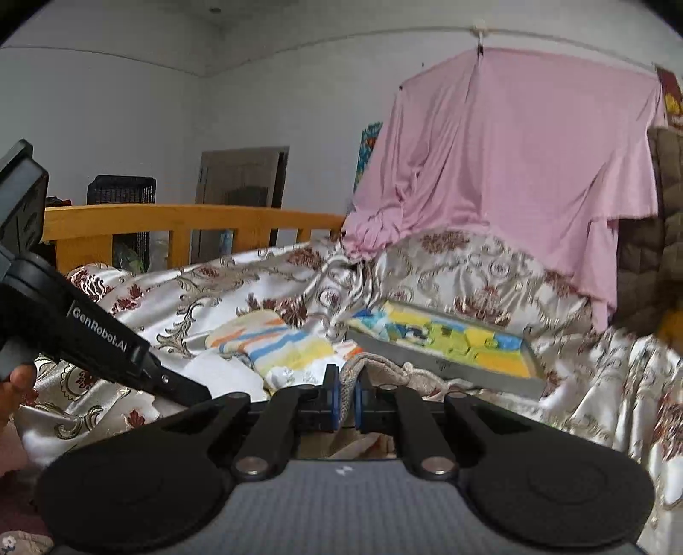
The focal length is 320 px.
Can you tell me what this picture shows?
A black gripper reaches toward a cloth on a bed with shiny floral bedding, with a framed colorful picture lying on it and a pink sheet hanging behind.

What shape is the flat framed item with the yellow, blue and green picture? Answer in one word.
Rectangular

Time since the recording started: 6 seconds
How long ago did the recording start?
The recording started 6 seconds ago.

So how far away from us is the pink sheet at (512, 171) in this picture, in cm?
104.4 cm.

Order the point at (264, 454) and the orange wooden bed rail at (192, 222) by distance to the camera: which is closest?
The point at (264, 454).

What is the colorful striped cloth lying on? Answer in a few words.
The floral-patterned bedding

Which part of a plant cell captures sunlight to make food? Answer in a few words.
The chloroplast

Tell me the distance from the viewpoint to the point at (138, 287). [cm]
43.6 cm.

